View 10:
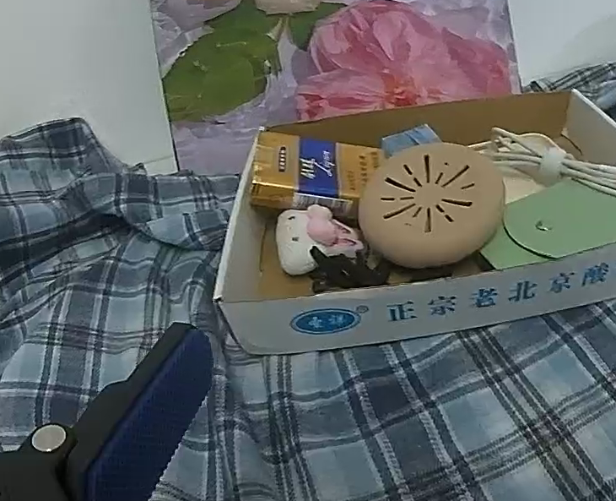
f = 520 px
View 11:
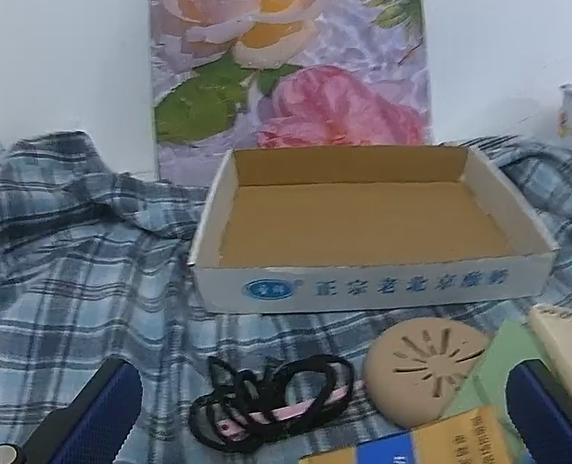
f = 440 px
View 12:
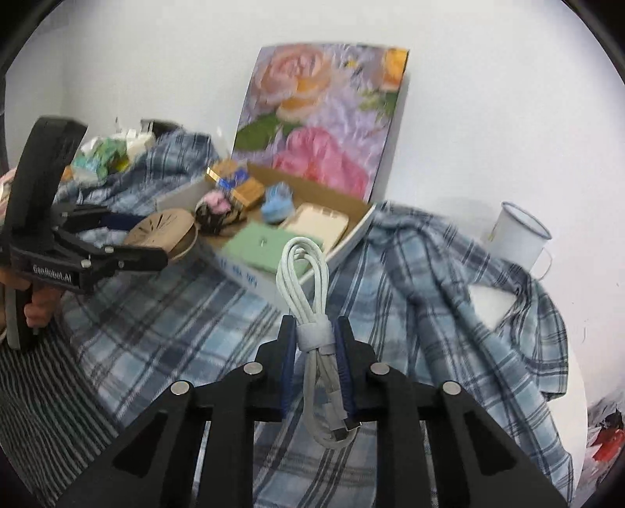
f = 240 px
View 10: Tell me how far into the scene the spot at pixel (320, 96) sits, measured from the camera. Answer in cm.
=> Roughly 40.2 centimeters
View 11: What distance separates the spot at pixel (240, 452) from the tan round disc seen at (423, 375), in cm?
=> Roughly 9.8 centimeters
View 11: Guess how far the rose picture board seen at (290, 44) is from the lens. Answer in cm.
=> Roughly 43.0 centimeters
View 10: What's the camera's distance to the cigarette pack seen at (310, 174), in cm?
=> Roughly 31.1 centimeters
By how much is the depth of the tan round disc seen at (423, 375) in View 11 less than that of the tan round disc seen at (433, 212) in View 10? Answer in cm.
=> 5.8 centimeters
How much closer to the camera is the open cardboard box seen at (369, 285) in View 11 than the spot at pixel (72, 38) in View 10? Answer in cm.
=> 18.1 centimeters
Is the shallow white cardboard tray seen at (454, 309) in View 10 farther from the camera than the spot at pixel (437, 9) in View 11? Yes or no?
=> No
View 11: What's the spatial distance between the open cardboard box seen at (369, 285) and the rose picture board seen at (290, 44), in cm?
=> Roughly 28.5 centimeters
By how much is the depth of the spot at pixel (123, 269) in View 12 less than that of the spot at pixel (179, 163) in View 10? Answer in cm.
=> 29.8 centimeters
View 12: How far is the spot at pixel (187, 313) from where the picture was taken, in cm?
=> Roughly 19.8 centimeters
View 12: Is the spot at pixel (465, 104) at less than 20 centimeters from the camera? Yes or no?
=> No
